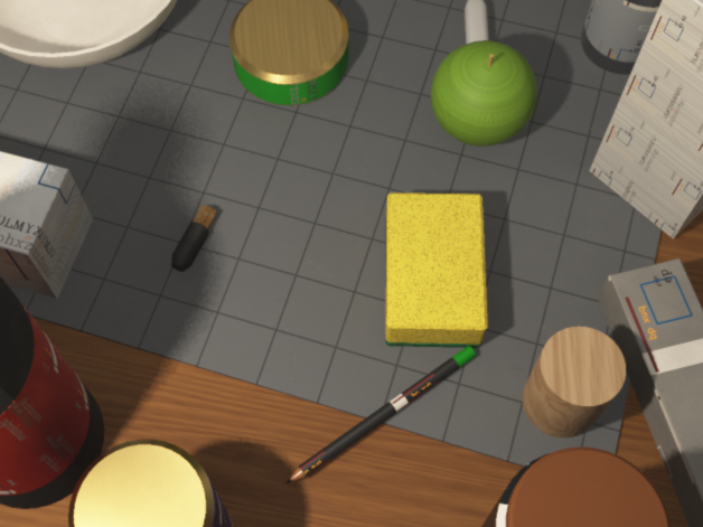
The surface at (664, 73) nearer to the lens than the can seen at (289, 47)? yes
What distance is the surface at (36, 139) from the camera at? 71.7 cm
What is the depth value of the cylinder seen at (573, 382)? 57.1 cm
Tell me the distance from the viewpoint to the sponge seen at (434, 271). 63.5 cm
